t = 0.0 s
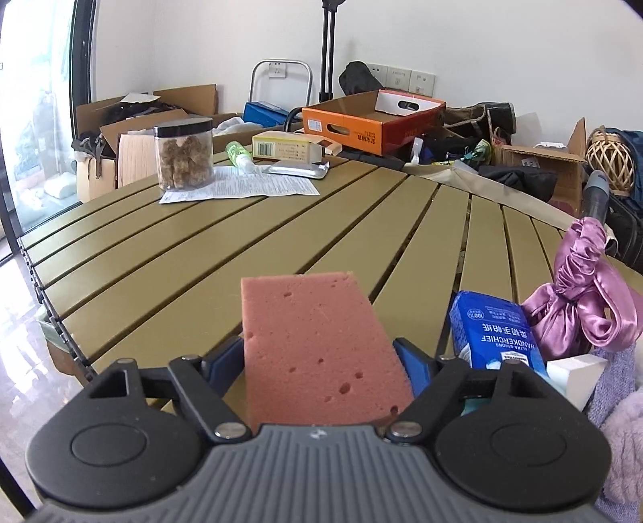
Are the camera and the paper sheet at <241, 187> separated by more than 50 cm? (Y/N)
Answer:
N
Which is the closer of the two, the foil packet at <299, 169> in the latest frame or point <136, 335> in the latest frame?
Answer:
Point <136, 335> in the latest frame
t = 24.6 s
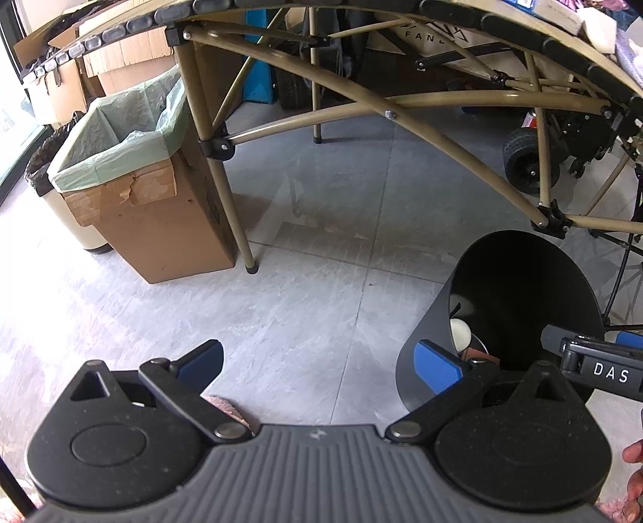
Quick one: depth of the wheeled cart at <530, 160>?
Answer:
About 61.0 cm
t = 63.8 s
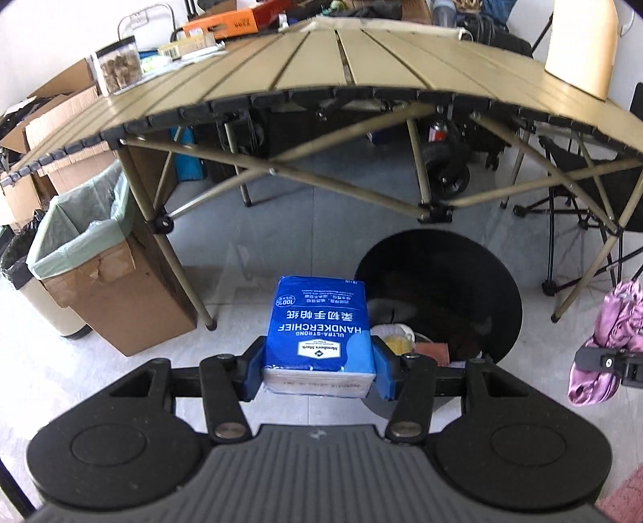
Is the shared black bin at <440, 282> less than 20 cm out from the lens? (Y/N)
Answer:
N
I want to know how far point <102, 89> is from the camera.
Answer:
About 34.5 cm
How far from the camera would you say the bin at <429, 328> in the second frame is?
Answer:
About 30.4 cm
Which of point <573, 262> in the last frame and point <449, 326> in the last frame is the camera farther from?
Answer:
Point <573, 262> in the last frame
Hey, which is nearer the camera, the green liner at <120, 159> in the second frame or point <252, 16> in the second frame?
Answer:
The green liner at <120, 159> in the second frame
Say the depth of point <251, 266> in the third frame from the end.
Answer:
About 24.1 cm
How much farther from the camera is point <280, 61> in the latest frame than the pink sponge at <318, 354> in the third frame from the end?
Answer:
14.5 cm
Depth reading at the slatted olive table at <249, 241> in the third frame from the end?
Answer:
About 27.3 cm
